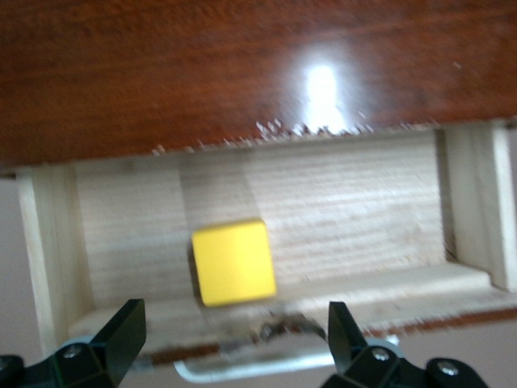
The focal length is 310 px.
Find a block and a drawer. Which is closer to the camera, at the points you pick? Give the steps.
Block: pixel (232, 252), depth ≈ 20.6 cm
Drawer: pixel (392, 224), depth ≈ 25.9 cm
Comparison: 20.6 < 25.9
Closer to the camera: block
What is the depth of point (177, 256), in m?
0.252
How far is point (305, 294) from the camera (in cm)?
23.0
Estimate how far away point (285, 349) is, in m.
0.227
